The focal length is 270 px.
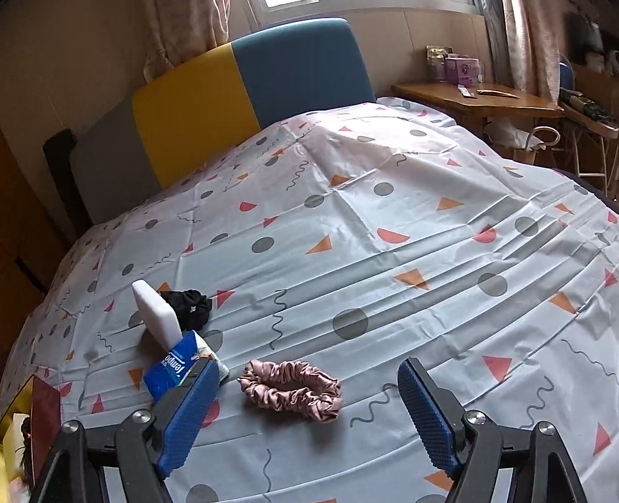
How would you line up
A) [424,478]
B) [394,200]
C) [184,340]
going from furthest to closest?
[394,200], [184,340], [424,478]

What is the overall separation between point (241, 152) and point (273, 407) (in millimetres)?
638

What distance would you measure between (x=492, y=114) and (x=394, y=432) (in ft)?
2.65

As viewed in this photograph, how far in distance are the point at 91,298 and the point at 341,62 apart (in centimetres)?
88.1

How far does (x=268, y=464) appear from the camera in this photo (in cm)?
15.0

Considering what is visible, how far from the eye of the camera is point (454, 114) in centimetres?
63.2

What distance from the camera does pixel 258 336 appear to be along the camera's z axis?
239 mm

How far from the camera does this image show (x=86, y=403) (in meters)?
0.21

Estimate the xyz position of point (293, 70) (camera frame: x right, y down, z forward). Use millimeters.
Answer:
(-47, -548, 690)

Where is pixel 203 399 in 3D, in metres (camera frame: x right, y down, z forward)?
(-0.042, 0.057, 0.090)

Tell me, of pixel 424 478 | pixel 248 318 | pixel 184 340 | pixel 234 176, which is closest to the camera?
pixel 424 478

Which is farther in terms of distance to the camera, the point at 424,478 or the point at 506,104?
the point at 506,104

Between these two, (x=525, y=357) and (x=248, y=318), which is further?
(x=248, y=318)

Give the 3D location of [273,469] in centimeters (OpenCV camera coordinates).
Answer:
(-2.6, 15.2, 14.6)

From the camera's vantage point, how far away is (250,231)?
37.7 cm

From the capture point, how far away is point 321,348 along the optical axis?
8.42 inches

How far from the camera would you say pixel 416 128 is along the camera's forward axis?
440 mm

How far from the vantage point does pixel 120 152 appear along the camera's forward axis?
73.2 cm

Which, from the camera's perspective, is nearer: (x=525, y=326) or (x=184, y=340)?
(x=525, y=326)

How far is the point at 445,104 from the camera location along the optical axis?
65.0 cm

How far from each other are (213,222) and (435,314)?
37.4cm

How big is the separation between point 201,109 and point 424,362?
854 millimetres

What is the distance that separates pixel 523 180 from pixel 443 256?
0.21 m
